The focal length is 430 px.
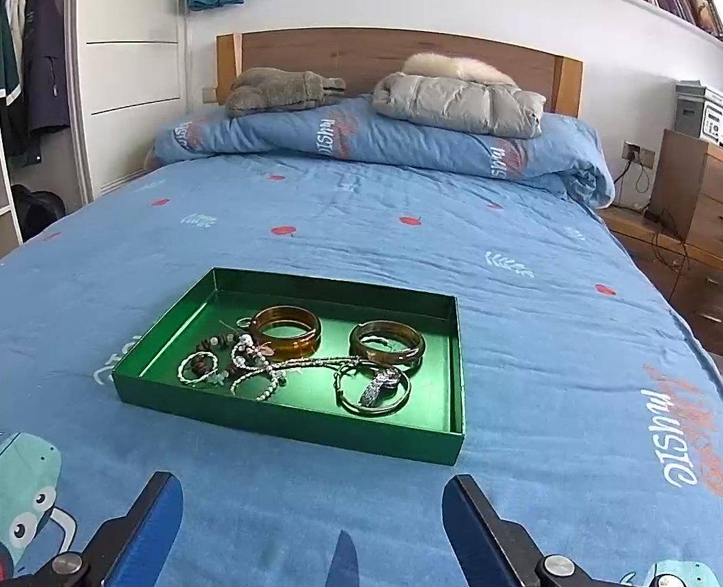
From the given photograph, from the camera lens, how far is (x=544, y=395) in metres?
0.389

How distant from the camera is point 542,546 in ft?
0.790

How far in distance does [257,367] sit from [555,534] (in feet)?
0.968

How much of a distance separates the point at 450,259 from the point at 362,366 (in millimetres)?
335

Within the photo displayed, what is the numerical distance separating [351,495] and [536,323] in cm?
35.3

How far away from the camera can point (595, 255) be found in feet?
2.705

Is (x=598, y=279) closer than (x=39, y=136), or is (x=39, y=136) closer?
(x=598, y=279)

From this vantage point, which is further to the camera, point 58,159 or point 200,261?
point 58,159

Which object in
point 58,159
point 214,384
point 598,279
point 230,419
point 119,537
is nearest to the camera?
point 119,537

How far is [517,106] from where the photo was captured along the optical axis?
1189mm

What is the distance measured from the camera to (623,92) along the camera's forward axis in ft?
4.768

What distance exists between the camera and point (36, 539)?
20.2 cm

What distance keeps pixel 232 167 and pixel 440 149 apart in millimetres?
637

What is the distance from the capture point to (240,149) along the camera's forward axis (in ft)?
4.466

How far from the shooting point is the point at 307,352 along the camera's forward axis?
16.41 inches

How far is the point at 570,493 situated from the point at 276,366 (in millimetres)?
285

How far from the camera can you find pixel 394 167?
1.286m

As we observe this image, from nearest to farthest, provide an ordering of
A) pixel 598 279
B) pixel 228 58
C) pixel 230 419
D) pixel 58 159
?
pixel 230 419, pixel 598 279, pixel 58 159, pixel 228 58

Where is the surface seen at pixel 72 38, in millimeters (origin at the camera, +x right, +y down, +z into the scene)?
(-973, -989, 1061)

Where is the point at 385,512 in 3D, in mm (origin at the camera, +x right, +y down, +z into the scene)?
(19, 148, 261)

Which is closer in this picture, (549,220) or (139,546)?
(139,546)

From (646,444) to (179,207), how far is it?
2.998 ft

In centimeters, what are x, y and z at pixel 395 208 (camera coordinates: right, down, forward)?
(7.5, -18.3, 89.9)
